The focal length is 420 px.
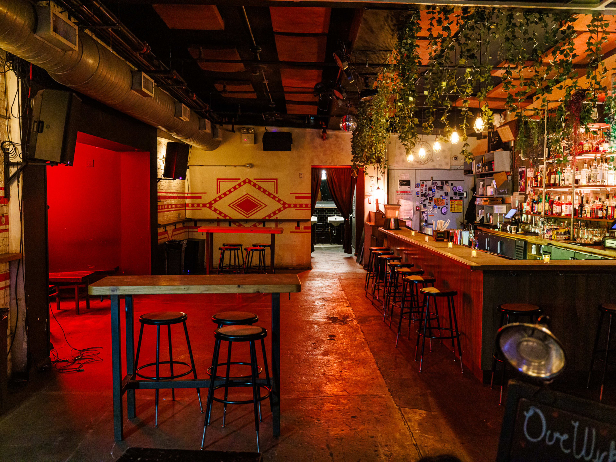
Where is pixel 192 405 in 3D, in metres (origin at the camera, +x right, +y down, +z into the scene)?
(-0.89, 1.35, 3.27)

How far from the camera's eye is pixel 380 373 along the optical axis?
3887mm

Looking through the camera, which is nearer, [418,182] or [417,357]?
[417,357]

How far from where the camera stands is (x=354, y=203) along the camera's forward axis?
11641 millimetres

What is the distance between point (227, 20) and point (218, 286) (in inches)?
140

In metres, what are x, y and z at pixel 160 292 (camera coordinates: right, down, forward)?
(-0.96, 0.40, 2.75)

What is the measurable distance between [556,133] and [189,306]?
5127mm

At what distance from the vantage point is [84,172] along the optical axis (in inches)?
279

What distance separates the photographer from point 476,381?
146 inches

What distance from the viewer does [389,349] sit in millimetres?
4512

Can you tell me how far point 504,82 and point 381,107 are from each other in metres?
2.24

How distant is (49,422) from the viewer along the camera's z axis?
2992 millimetres

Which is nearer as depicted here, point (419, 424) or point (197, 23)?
point (419, 424)

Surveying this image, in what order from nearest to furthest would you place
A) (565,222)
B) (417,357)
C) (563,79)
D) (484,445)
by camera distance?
(484,445), (563,79), (417,357), (565,222)

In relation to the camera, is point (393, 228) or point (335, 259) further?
point (335, 259)

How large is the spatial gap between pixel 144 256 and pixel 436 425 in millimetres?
5681

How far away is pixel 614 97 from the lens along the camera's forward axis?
173 inches

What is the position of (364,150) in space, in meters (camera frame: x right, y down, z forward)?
(0.95, -1.34, 7.04)

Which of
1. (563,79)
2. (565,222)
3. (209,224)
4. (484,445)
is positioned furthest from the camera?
(209,224)

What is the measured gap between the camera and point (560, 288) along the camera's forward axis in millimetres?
3641

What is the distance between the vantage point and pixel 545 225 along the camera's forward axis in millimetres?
7176

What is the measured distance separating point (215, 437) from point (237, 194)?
7.51 metres

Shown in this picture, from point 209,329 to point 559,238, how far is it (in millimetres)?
5334
